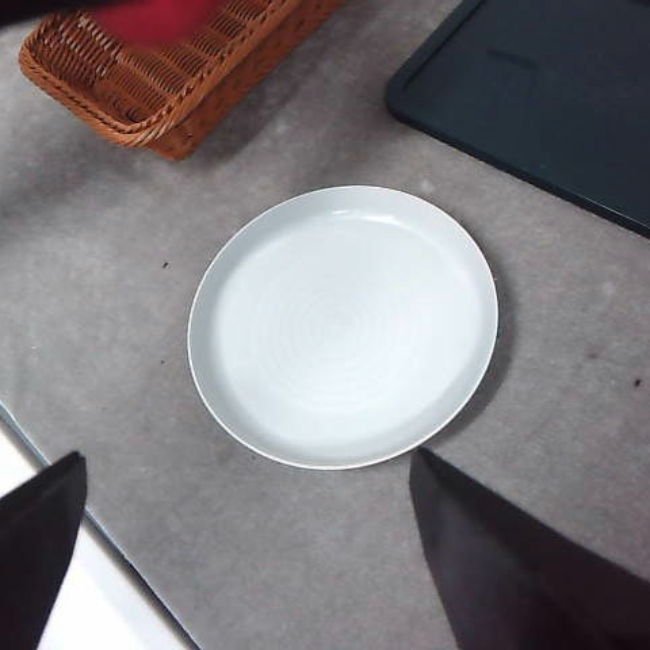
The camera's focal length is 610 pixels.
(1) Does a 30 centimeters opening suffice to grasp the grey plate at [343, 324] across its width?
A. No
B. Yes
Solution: B
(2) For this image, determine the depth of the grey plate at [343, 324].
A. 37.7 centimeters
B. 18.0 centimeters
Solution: A
